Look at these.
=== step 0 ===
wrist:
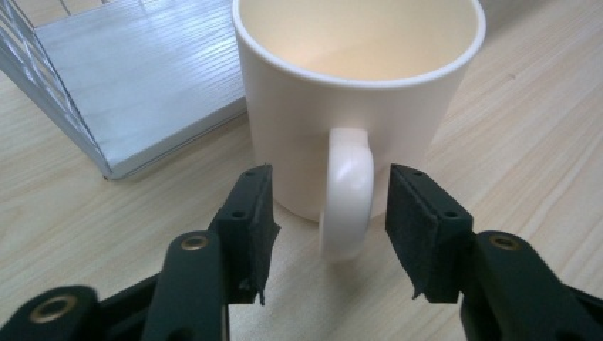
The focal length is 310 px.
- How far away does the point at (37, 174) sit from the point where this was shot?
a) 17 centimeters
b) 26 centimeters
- a)
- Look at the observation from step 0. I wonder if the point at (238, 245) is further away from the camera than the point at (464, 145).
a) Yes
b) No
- b)
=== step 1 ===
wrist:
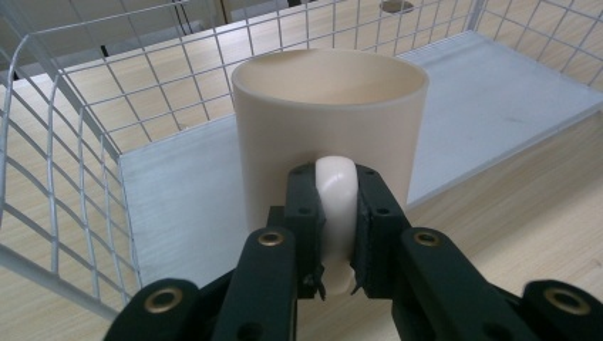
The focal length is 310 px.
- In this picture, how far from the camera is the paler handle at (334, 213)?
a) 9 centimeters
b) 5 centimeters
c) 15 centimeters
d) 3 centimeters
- a)
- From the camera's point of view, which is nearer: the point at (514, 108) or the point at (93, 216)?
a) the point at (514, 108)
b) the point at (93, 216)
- b)
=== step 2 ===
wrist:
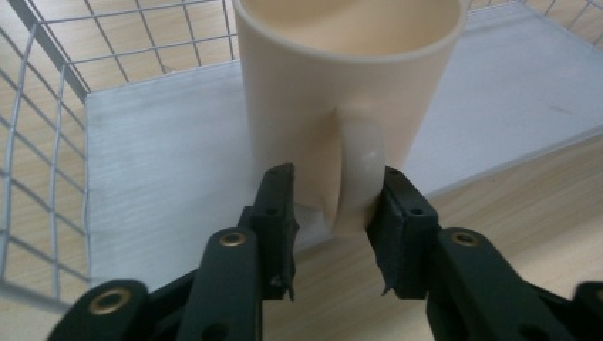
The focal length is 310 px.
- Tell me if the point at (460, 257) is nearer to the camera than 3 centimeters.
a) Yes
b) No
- b)
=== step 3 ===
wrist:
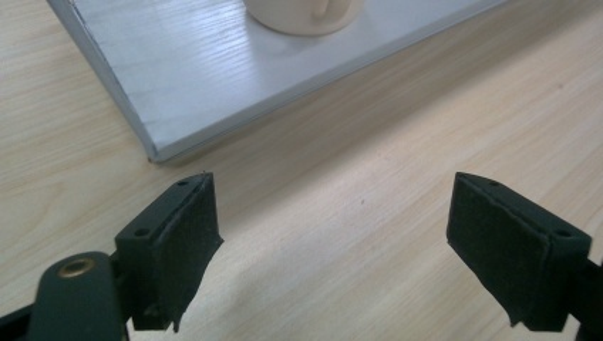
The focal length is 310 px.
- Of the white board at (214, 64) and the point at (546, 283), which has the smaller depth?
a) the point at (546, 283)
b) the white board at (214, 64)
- a)
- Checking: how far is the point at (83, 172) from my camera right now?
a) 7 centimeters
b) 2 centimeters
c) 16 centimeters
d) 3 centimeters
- c)
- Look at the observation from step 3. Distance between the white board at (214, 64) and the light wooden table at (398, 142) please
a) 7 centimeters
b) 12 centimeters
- b)
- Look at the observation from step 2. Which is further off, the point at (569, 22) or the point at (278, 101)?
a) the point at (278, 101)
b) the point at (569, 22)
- b)
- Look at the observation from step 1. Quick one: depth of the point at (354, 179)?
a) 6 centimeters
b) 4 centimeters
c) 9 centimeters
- c)
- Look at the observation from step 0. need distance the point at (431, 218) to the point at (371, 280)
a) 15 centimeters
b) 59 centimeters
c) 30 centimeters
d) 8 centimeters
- d)
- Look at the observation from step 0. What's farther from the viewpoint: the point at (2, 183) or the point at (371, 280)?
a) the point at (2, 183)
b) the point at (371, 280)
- a)
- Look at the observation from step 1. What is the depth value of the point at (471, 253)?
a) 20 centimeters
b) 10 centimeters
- a)
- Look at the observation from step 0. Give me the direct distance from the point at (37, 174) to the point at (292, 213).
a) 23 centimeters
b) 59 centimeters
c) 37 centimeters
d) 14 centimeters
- d)
